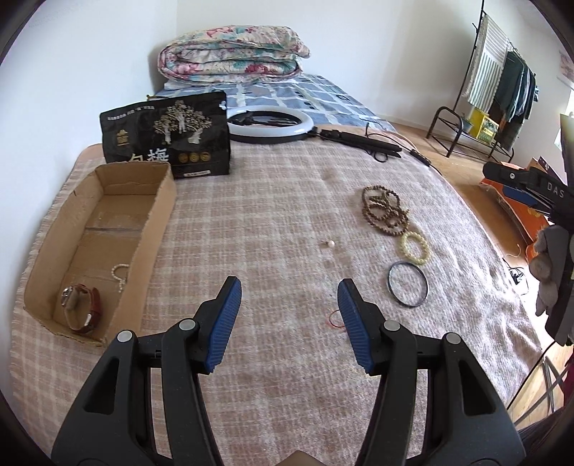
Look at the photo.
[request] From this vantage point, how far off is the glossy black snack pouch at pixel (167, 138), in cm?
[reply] Approximately 30.6cm
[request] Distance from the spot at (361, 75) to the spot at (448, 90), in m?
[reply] Approximately 1.042m
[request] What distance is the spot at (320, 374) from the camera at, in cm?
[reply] Approximately 18.4cm
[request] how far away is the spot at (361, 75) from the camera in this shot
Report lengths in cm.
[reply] Approximately 138.5cm
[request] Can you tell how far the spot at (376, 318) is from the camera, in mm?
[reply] Approximately 81mm
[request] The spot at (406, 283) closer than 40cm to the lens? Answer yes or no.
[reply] Yes
